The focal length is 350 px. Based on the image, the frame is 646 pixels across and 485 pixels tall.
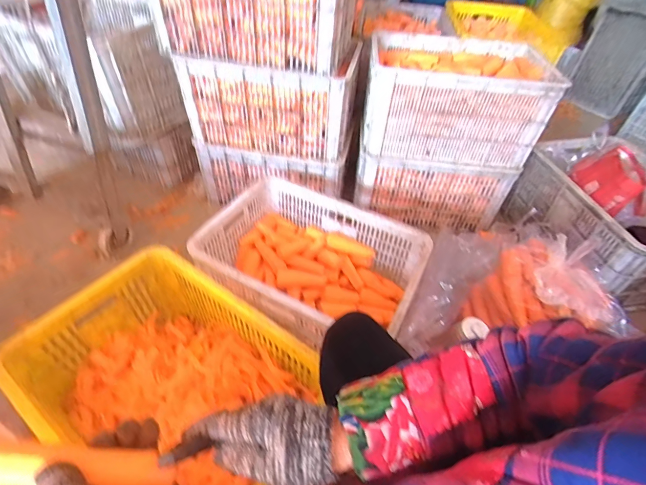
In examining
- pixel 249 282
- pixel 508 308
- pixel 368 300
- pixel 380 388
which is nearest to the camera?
pixel 380 388

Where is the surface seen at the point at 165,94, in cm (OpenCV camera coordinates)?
(-52.8, -49.9, 117.4)

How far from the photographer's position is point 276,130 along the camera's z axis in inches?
43.02

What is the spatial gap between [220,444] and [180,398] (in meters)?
0.409

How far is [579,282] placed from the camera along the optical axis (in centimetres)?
81.4

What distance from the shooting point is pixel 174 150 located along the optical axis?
4.427 feet

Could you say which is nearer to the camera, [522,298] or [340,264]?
[522,298]

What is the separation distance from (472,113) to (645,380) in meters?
0.965

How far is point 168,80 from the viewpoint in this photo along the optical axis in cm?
116.0

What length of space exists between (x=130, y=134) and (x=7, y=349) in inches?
28.46

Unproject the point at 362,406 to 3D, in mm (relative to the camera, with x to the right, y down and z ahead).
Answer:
(34, 141, 301)

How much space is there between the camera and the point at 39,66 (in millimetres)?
1070

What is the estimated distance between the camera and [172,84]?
3.856 feet

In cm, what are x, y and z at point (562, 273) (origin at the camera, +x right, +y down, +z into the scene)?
(56.2, 7.2, 82.0)

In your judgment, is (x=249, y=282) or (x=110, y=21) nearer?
(x=249, y=282)

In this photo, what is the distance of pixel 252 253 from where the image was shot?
1.015 meters

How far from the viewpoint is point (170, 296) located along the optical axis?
926 millimetres

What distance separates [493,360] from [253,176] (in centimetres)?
106.2

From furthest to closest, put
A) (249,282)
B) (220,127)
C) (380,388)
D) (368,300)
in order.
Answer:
1. (220,127)
2. (368,300)
3. (249,282)
4. (380,388)

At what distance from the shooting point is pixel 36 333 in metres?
0.661

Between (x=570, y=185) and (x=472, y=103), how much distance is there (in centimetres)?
43.4

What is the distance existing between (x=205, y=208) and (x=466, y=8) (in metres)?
1.458

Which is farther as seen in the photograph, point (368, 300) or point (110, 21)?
point (110, 21)
